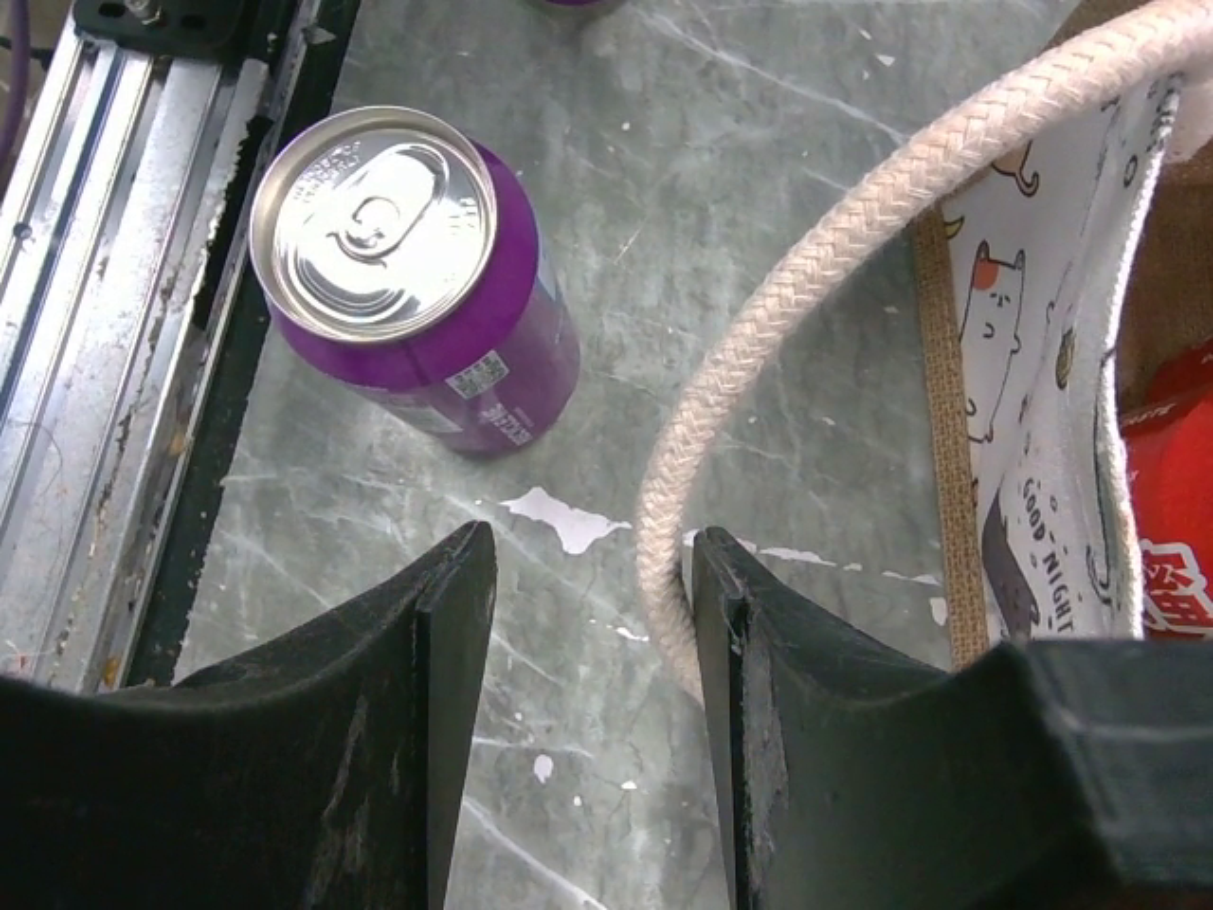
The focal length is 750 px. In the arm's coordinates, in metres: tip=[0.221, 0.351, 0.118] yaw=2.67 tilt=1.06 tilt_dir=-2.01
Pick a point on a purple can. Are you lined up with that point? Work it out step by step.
Purple can: at (402, 266)
Where the gripper would land if it went straight down: (630, 555)
Gap right in the picture: about -0.042 m
Gap up in the picture: about 0.055 m
Picture right, in the arm's axes = (cos(yaw), sin(yaw)) = (cos(2.67), sin(2.67)) = (-0.891, 0.454)
Picture up, in the arm's axes = (-sin(yaw), cos(yaw)) = (-0.454, -0.891)
Move = gap right * picture right + gap up * picture up = -0.042 * (-0.891, 0.454) + 0.055 * (-0.454, -0.891) = (0.012, -0.068) m
Goal = tip + move = (0.221, 0.351) + (0.012, -0.068) = (0.233, 0.283) m
Distance to move = sqrt(0.012^2 + (-0.068)^2) = 0.069 m
Lined up (within 0.02 m)? 0.069 >= 0.02, so no
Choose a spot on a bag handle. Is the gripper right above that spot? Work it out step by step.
Bag handle: at (1160, 38)
Where the gripper would land if it went straight down: (630, 555)
Gap right in the picture: about 0.080 m
Gap up in the picture: about 0.062 m
Picture right, in the arm's axes = (cos(yaw), sin(yaw)) = (cos(2.67), sin(2.67)) = (-0.891, 0.454)
Picture up, in the arm's axes = (-sin(yaw), cos(yaw)) = (-0.454, -0.891)
Move = gap right * picture right + gap up * picture up = 0.080 * (-0.891, 0.454) + 0.062 * (-0.454, -0.891) = (-0.099, -0.019) m
Goal = tip + move = (0.221, 0.351) + (-0.099, -0.019) = (0.122, 0.332) m
Distance to move = sqrt((-0.099)^2 + (-0.019)^2) = 0.101 m
Lined up (within 0.02 m)? 0.101 >= 0.02, so no
